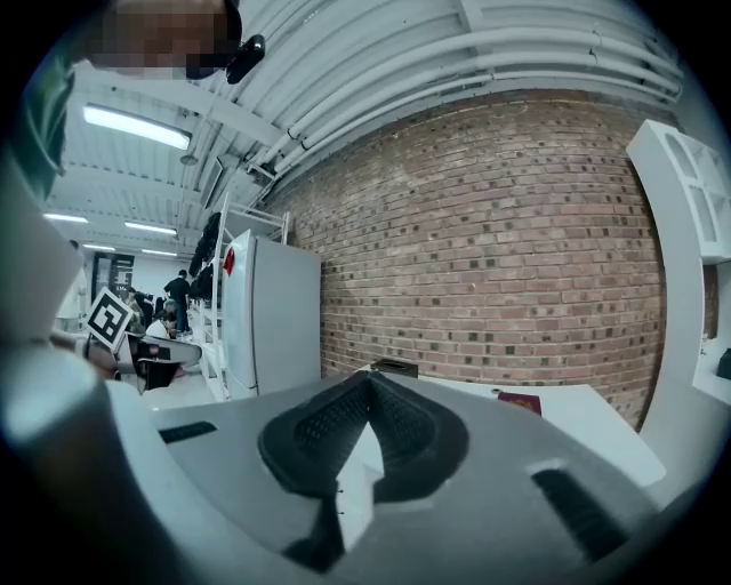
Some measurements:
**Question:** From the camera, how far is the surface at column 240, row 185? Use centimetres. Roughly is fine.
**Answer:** 176 centimetres

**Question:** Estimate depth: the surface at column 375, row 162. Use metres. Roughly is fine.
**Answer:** 1.12 metres

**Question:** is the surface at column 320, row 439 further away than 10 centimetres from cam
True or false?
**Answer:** false

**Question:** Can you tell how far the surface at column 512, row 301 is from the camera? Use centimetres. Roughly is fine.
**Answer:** 66 centimetres

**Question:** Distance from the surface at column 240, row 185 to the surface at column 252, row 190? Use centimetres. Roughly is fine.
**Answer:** 18 centimetres

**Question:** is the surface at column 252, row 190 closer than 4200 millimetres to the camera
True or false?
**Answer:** true

